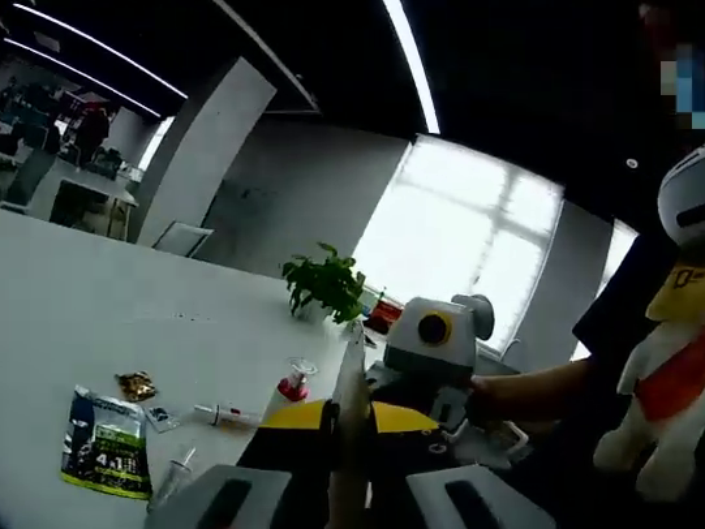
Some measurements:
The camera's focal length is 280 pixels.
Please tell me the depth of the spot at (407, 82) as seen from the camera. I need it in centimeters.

The spot at (407, 82) sits about 237.0 centimeters away.

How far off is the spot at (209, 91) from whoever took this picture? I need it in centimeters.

It's roughly 224.4 centimeters from the lens.

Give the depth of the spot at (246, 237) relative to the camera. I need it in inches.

Roughly 131.2 inches from the viewpoint.

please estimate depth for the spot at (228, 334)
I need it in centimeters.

Its depth is about 67.8 centimeters.

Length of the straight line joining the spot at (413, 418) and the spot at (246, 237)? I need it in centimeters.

approx 354.9 centimeters

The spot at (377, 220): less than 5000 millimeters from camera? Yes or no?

yes

